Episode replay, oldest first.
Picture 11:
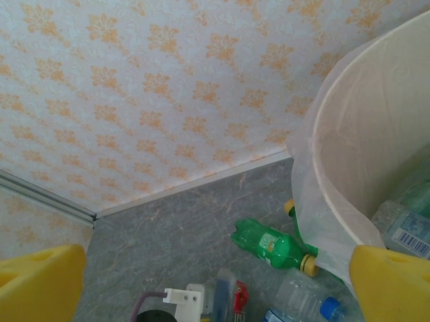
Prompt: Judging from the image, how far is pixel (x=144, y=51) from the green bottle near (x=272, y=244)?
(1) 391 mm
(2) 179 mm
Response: 1

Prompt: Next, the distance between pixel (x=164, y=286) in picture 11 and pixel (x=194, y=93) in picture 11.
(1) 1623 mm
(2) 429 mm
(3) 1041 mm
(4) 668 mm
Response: 2

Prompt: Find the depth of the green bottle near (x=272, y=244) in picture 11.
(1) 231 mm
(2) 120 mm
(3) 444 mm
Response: 3

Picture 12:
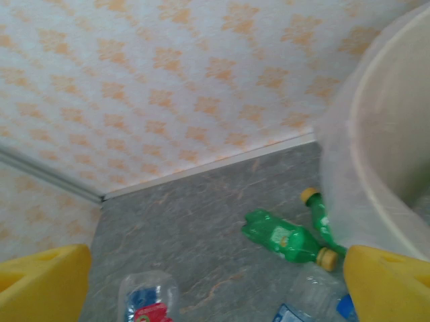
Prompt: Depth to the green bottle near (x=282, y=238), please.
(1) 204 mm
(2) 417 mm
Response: 2

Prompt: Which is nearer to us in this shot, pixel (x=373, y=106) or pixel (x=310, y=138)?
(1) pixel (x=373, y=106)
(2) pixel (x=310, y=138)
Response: 1

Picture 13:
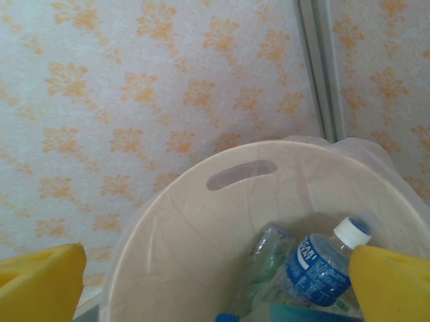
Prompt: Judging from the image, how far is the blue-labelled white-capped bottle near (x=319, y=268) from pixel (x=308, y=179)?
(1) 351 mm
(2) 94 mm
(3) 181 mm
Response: 2

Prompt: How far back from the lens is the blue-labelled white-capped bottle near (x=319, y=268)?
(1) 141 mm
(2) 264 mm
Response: 2

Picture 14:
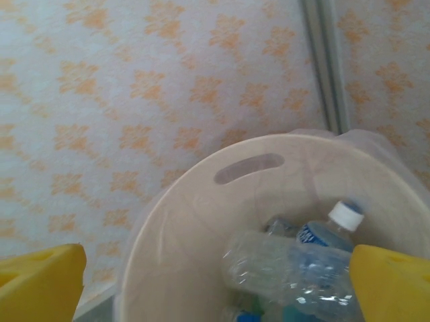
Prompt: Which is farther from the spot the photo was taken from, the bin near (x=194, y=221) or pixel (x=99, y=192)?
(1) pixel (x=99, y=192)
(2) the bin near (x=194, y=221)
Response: 1

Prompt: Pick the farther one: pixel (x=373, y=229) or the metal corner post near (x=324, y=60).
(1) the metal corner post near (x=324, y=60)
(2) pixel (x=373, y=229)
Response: 1

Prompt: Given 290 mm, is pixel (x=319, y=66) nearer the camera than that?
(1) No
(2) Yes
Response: 1

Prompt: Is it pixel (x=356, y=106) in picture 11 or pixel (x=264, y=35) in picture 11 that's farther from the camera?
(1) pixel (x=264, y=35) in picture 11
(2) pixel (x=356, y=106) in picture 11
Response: 1

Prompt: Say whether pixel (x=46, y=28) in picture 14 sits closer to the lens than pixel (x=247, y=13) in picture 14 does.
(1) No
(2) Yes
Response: 2

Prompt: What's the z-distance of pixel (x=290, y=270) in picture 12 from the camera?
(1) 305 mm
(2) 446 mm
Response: 2

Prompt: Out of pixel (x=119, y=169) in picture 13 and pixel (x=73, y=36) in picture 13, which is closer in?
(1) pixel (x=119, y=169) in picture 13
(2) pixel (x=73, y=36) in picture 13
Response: 2

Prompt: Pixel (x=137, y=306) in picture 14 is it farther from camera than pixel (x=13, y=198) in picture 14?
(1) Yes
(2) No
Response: 2

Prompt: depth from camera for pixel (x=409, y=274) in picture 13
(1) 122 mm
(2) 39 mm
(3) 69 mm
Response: 3

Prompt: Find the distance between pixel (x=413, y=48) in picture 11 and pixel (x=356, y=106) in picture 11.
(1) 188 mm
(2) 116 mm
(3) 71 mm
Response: 3

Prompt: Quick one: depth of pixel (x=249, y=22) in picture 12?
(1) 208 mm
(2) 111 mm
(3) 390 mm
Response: 3

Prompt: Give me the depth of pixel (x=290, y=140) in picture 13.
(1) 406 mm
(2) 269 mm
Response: 2

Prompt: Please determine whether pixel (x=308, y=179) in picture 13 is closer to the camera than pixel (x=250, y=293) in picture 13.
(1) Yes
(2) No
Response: 1

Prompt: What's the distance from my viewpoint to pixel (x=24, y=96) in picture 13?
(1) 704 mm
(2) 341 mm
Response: 2

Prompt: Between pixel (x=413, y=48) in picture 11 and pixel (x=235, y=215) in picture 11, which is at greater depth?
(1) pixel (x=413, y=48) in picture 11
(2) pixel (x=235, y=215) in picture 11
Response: 2

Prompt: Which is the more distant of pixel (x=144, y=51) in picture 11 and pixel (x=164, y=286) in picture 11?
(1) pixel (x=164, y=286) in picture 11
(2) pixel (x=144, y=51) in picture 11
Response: 1

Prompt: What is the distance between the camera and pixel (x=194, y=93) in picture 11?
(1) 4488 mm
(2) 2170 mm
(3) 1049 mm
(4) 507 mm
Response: 4

